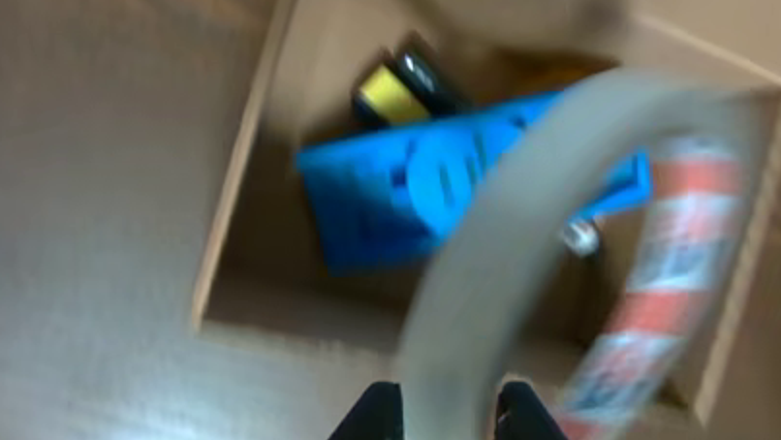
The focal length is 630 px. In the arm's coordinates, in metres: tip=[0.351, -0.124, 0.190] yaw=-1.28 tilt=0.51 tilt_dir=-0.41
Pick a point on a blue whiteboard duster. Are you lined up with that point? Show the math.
Blue whiteboard duster: at (390, 181)
Spot straight below the gripper: (292, 234)
Gap right in the picture ≈ 0.035 m
Gap up in the picture ≈ 0.025 m
Picture right, in the arm's axes = (cos(yaw), sin(yaw)) = (cos(-1.28), sin(-1.28)) = (0.287, -0.958)
Picture up, in the arm's axes = (-sin(yaw), cos(yaw)) = (0.958, 0.287)
Move = gap right × picture right + gap up × picture up = 0.035 × (0.287, -0.958) + 0.025 × (0.958, 0.287) = (0.034, -0.026) m
Target = tip + move = (0.351, -0.124) + (0.034, -0.026) = (0.385, -0.150) m
Length of the move = √(0.034² + (-0.026)²) = 0.043 m
Lined up (within 0.02 m)? 0.043 ≥ 0.02, so no
